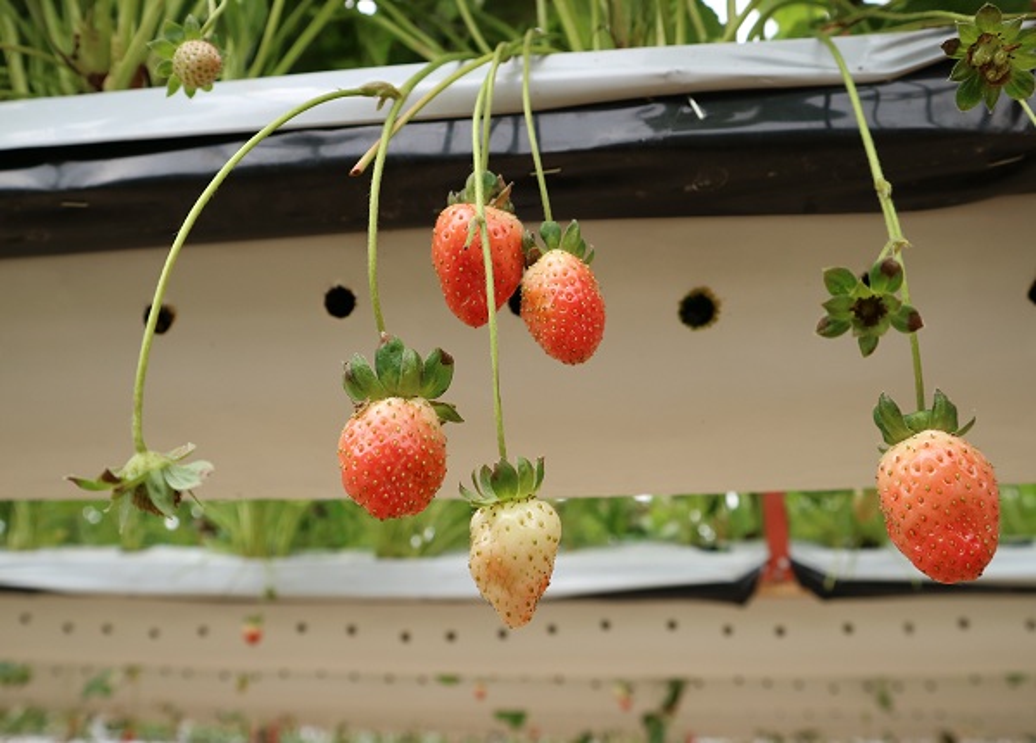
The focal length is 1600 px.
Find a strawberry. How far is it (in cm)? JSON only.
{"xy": [936, 493], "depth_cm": 36.3}
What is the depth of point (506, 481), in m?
0.374
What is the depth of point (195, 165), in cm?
54.0
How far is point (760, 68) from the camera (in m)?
0.521
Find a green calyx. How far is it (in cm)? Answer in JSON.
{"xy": [149, 482], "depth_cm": 37.9}
